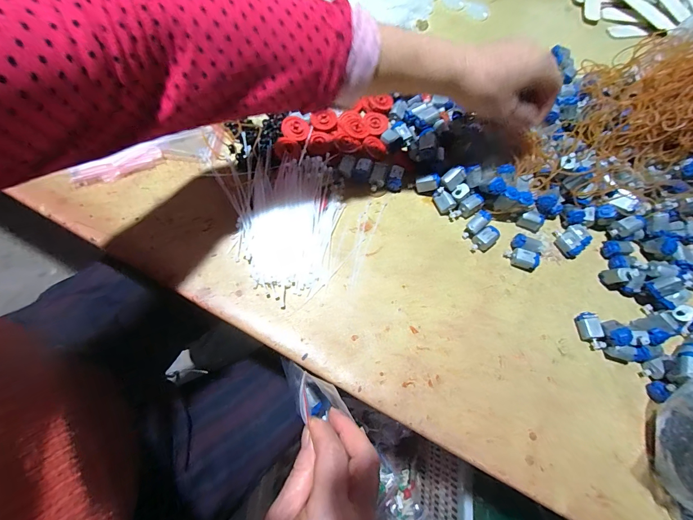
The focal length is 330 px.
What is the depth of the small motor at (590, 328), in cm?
35.3
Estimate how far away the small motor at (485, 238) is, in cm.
38.4
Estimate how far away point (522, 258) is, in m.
0.370
